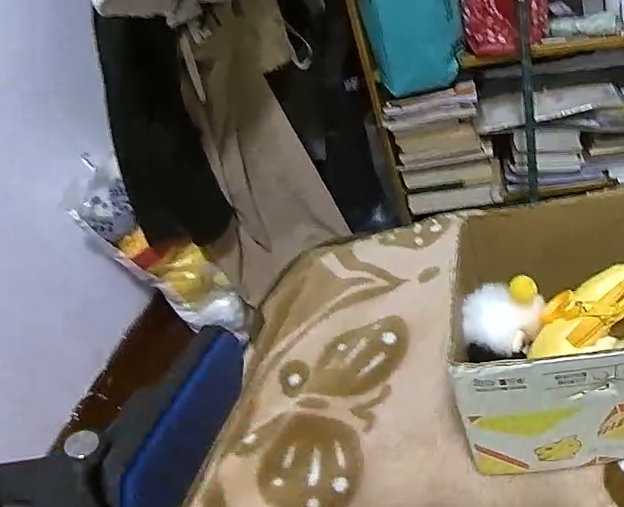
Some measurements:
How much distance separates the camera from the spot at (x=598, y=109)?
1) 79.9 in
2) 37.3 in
2
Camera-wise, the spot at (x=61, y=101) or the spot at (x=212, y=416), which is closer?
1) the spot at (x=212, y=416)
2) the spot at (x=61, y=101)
1
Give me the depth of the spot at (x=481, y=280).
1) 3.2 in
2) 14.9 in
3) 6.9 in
2
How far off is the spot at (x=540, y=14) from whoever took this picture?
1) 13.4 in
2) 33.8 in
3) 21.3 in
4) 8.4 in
2
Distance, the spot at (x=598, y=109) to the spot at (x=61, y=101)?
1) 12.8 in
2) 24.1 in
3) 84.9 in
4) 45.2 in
4
